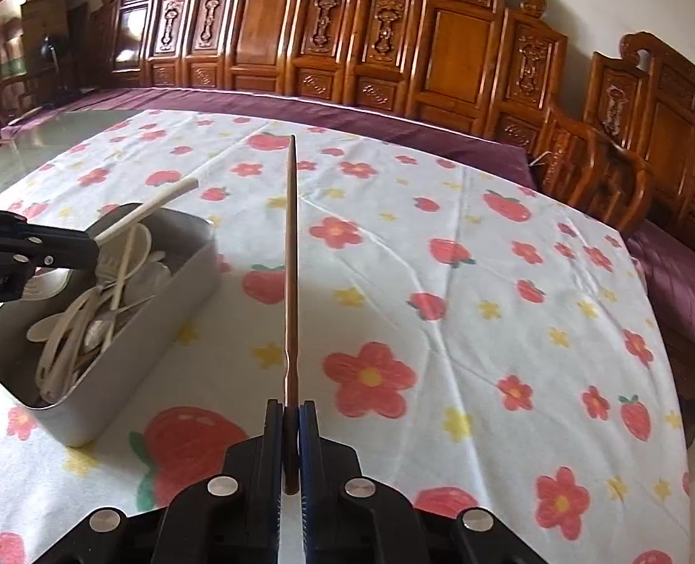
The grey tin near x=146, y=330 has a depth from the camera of 0.226 m.
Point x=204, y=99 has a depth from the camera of 1.155 m.
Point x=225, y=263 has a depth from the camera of 0.343 m.
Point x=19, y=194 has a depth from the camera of 0.423 m.
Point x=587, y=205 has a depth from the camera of 0.640 m.
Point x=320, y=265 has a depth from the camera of 0.358 m.
